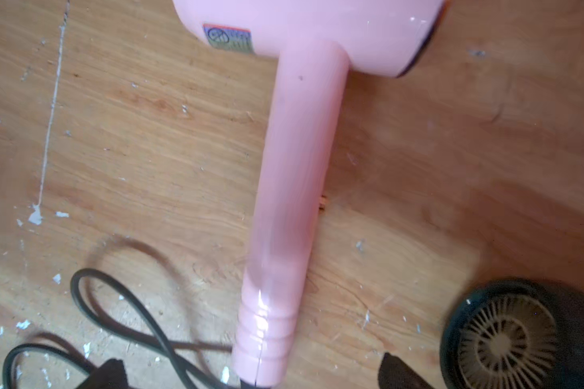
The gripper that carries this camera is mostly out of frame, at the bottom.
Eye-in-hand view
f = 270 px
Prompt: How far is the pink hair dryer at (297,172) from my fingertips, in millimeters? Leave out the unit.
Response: 82

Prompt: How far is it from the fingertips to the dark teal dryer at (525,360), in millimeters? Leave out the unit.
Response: 117

